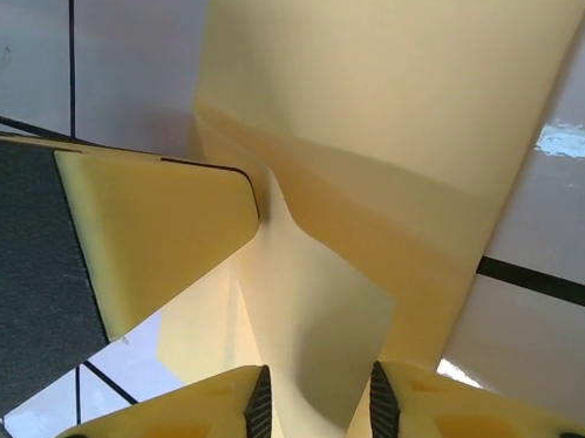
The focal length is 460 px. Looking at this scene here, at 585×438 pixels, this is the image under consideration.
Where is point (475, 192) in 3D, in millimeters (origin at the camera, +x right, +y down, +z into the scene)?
(37, -5, 91)

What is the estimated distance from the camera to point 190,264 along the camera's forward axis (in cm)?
9.3

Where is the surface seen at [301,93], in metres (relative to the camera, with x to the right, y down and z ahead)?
(0.002, -0.031, 0.115)

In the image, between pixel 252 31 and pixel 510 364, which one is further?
pixel 252 31

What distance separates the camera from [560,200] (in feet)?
0.267

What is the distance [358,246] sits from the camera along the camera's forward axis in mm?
111

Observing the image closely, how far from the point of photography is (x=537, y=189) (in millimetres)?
84

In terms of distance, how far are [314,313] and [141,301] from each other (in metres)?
0.043

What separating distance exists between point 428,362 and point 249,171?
0.067 metres

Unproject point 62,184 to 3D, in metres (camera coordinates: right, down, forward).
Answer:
(-0.039, -0.006, 0.081)

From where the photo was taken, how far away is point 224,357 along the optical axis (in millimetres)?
150

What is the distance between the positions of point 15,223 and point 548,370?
0.334 feet

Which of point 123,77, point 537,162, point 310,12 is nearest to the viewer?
point 537,162

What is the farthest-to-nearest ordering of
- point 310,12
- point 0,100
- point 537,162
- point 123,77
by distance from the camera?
point 0,100 → point 123,77 → point 310,12 → point 537,162

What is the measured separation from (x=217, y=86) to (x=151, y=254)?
65 mm

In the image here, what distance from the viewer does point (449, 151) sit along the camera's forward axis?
0.306ft

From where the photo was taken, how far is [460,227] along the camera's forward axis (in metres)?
0.094

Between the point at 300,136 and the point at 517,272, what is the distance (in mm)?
60

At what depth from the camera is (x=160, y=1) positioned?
145mm

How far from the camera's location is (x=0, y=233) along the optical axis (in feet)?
0.270

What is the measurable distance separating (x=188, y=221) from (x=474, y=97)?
0.201 ft

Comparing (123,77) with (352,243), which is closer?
(352,243)

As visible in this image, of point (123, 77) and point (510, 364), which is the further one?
point (123, 77)
